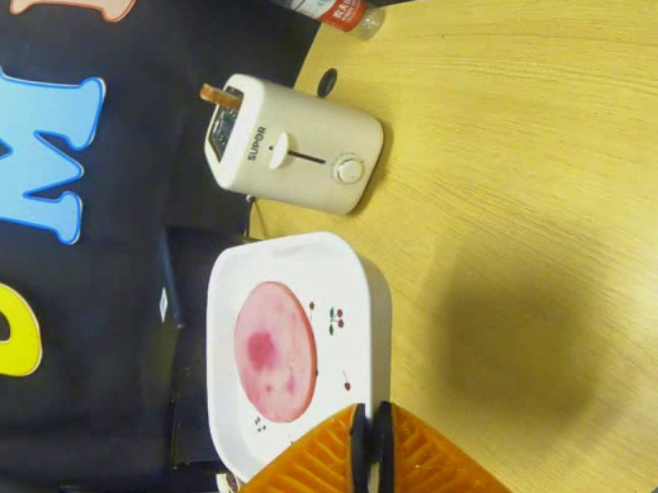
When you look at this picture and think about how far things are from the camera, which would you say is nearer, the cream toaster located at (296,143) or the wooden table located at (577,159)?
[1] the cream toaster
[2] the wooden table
[2]
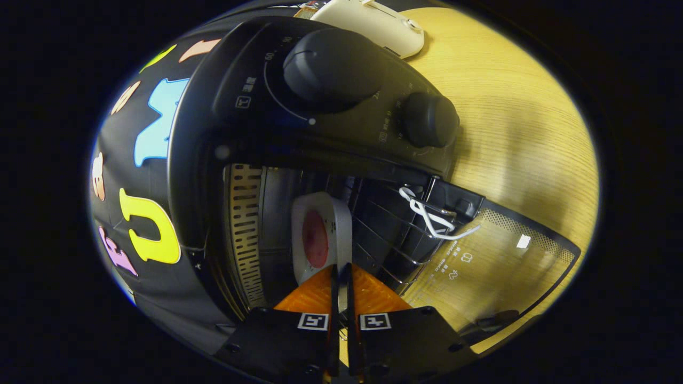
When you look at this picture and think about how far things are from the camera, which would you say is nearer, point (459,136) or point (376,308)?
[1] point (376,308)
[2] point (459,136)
[1]
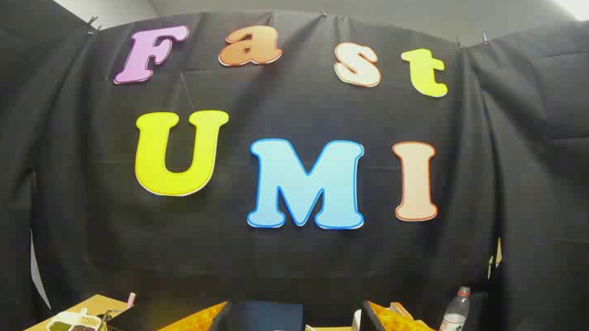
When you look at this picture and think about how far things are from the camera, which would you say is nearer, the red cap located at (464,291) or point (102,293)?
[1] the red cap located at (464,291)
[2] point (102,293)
[1]
